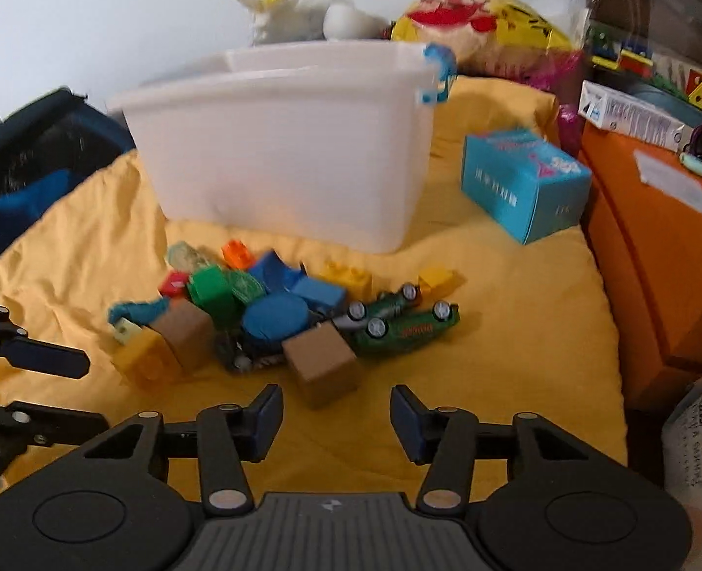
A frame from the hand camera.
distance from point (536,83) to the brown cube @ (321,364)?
42.1 cm
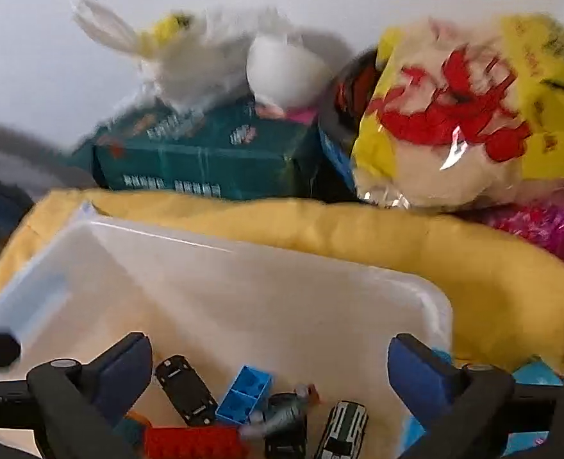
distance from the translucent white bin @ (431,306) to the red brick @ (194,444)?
17.6 cm
